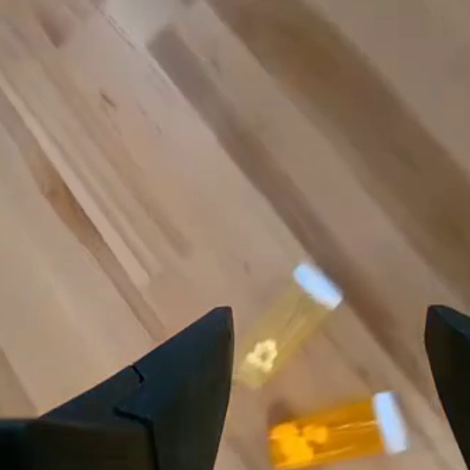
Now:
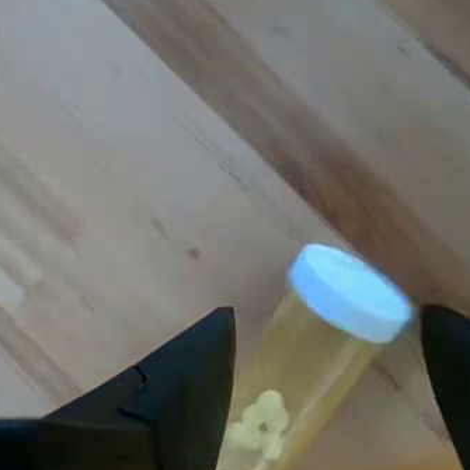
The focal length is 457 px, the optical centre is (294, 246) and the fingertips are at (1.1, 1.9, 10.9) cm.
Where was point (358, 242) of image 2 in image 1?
[328, 272]
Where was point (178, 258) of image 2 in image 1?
[238, 268]
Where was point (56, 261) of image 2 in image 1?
[171, 261]
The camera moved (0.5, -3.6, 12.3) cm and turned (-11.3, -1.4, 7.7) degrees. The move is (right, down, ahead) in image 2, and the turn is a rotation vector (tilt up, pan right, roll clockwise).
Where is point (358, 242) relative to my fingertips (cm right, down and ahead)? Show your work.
Same point in image 1: (328, 272)
Lens distortion: small
Corrected for the turn = (328, 272) rotated by (11.3, 1.4, -7.7) degrees = (337, 176)
Parallax in y = 176 - 242 = -66 px
Pixels from centre = 176 - 246 = -70 px
Depth = (focal length * move down - pixels from centre * move ahead) / parallax = (457 * (-3.6) - (-70) * 12.3) / (-66) = (-1645.2 - (-861)) / (-66) = -784.2 / (-66) = 11.9 cm
Right of the camera = (x - centre x) * depth / focal length = (358 - 294) * 11.9 / 457 = 1.7 cm
Down from the camera = (y - centre y) * depth / focal length = (242 - 246) * 11.9 / 457 = -0.1 cm
From the fingertips = (right, down, depth) - fingertips = (1.7, -0.1, 11.9) - (1.1, 1.9, 10.9) = (0.6, -2.0, 1.0) cm
Would closing now pinch that exact spot? no
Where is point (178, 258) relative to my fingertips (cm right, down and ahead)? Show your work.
Same point in image 1: (238, 268)
Lens distortion: small
Corrected for the turn = (238, 268) rotated by (11.3, 1.4, -7.7) degrees = (246, 184)
Parallax in y = 184 - 258 = -74 px
Pixels from centre = 184 - 246 = -62 px
Depth = (focal length * move down - pixels from centre * move ahead) / parallax = (457 * (-3.6) - (-62) * 12.3) / (-74) = (-1645.2 - (-762.6)) / (-74) = -882.6 / (-74) = 11.9 cm
Right of the camera = (x - centre x) * depth / focal length = (178 - 294) * 11.9 / 457 = -3.0 cm
Down from the camera = (y - centre y) * depth / focal length = (258 - 246) * 11.9 / 457 = 0.3 cm
From the fingertips = (right, down, depth) - fingertips = (-3.0, 0.3, 11.9) - (1.1, 1.9, 10.9) = (-4.1, -1.6, 1.0) cm
Would closing now pinch that exact spot? no
